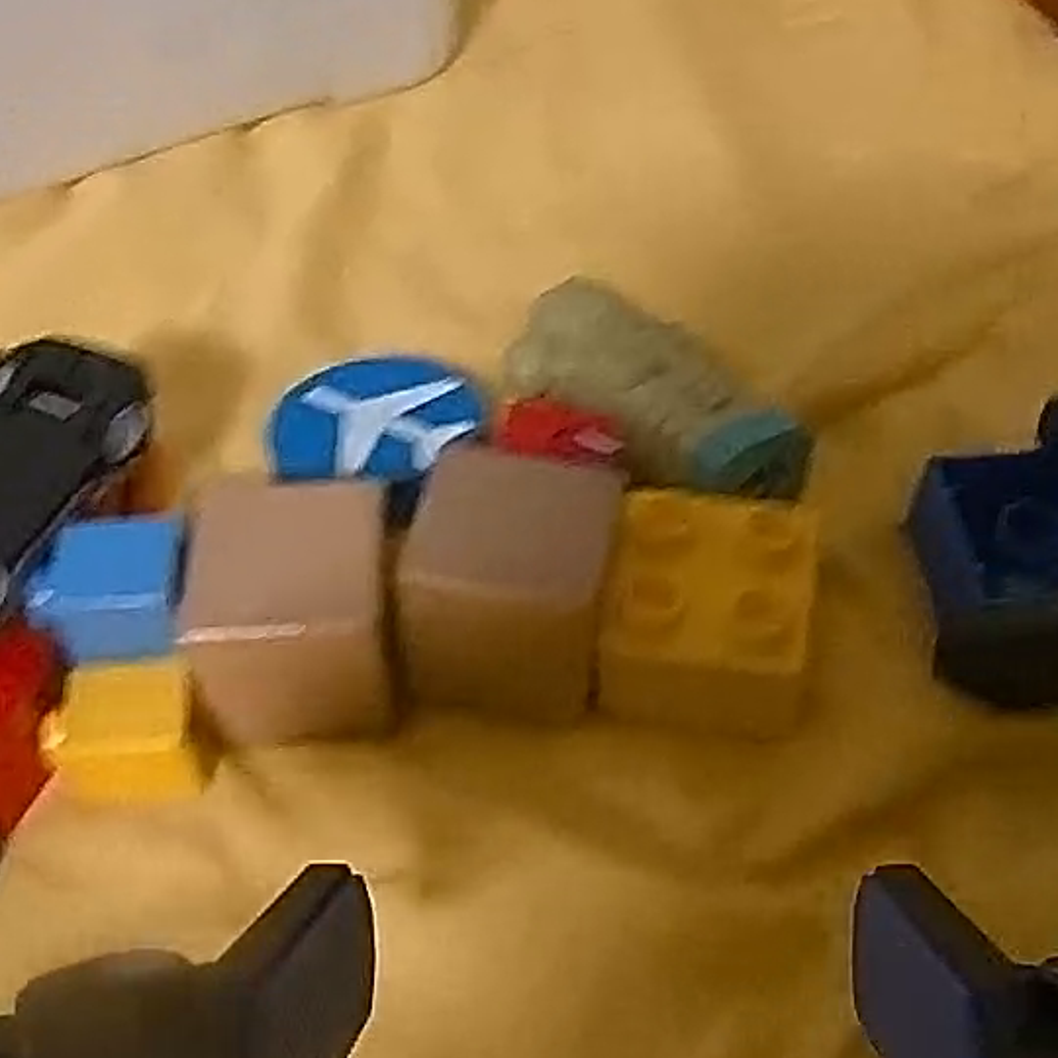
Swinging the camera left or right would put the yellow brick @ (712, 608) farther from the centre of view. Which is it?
left
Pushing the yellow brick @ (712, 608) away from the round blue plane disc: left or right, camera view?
right
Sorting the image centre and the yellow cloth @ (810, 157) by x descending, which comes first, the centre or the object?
the object
